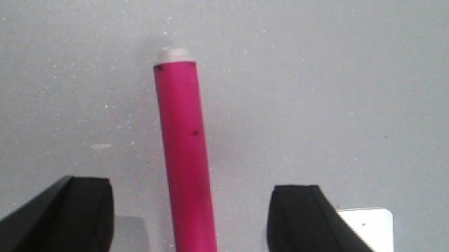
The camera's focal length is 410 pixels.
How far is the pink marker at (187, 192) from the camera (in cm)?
15.4
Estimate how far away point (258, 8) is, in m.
0.161
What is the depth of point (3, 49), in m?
0.157
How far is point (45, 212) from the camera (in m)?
0.090
